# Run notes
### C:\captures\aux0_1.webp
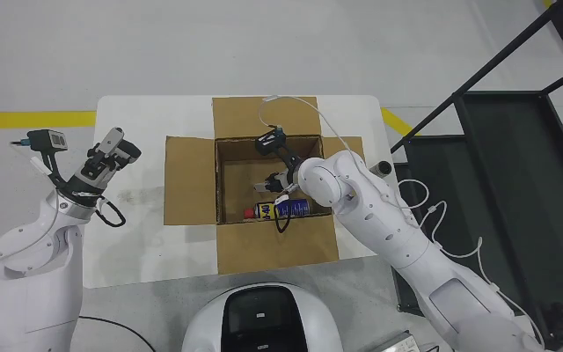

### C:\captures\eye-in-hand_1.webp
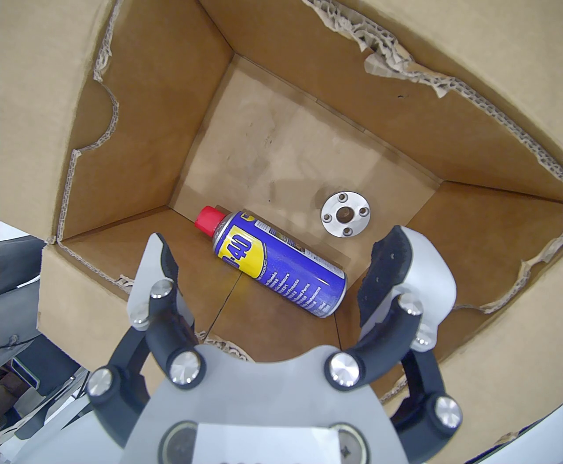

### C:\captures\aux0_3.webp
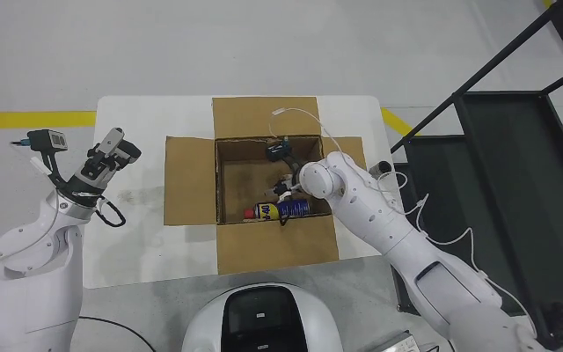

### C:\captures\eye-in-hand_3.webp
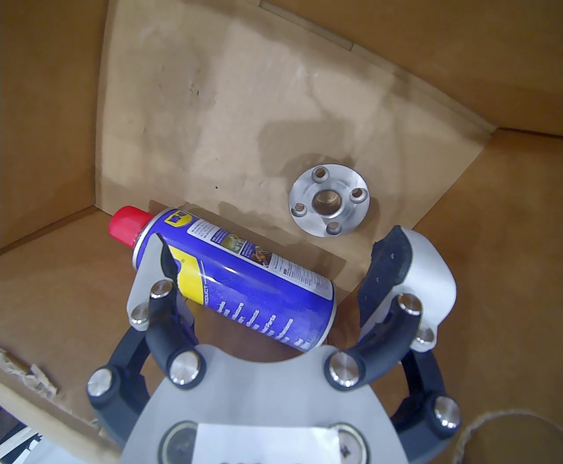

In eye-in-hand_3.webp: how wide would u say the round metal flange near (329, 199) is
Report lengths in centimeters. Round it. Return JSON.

{"value_cm": 6}

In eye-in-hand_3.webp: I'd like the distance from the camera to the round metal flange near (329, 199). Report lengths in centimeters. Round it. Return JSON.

{"value_cm": 15}

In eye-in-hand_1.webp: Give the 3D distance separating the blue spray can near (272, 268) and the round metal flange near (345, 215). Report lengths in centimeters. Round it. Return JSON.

{"value_cm": 11}

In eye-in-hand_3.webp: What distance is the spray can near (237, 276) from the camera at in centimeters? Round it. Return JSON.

{"value_cm": 15}

